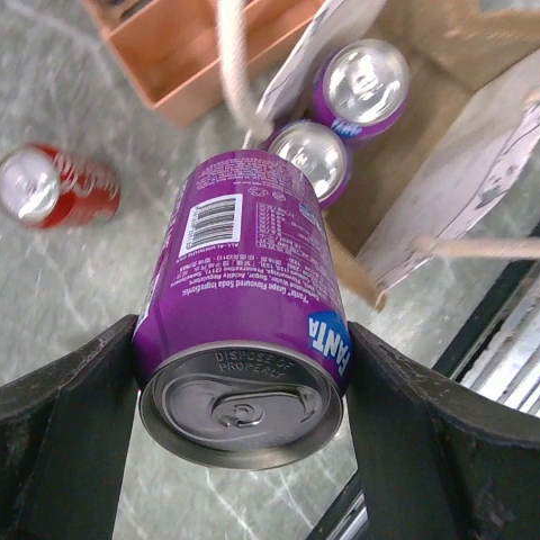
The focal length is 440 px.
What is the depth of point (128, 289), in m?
0.440
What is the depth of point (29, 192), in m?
0.317
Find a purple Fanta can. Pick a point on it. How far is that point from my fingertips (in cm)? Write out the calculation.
Where the fingertips would meet: pixel (252, 328), depth ≈ 14.9 cm
Purple Fanta can: pixel (360, 89), depth ≈ 29.5 cm
Forward = object depth - fingertip depth = 29.5 - 14.9 = 14.6 cm
Right of the fingertips ≈ 7.4 cm
Down from the fingertips ≈ -14.2 cm
Distance = √(forward² + right² + down²) = √(14.6² + 7.4² + (-14.2)²) = 21.7 cm
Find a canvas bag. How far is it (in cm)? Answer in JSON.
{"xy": [428, 179], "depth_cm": 37.3}
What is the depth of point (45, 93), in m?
0.422
